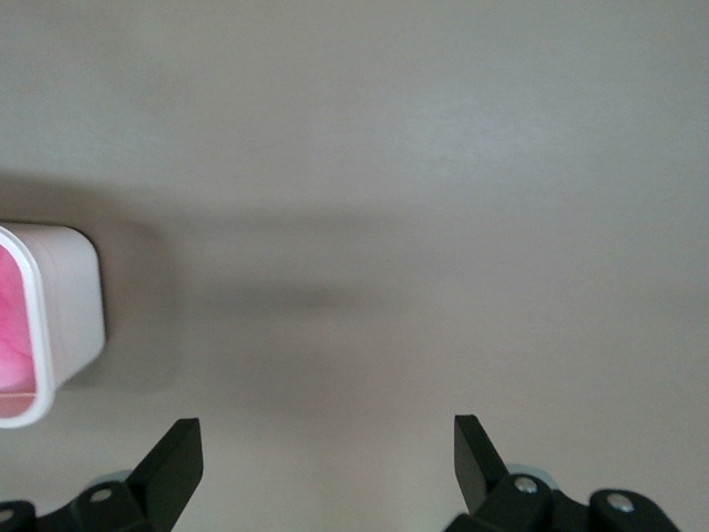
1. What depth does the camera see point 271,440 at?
About 62.5 cm
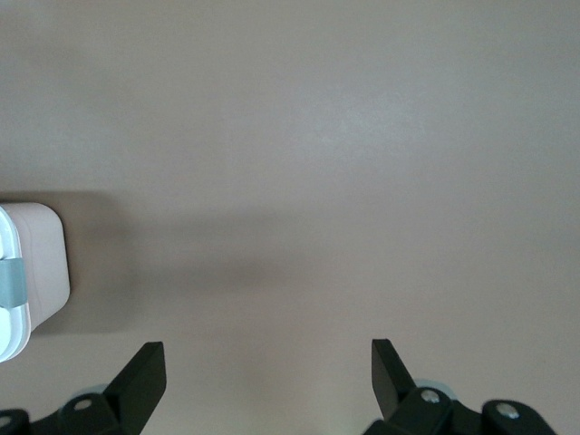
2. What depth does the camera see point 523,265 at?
About 59.6 cm
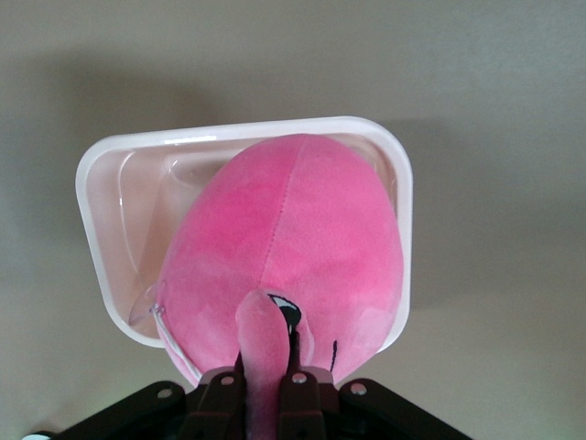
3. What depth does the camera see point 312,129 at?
About 30.0 cm
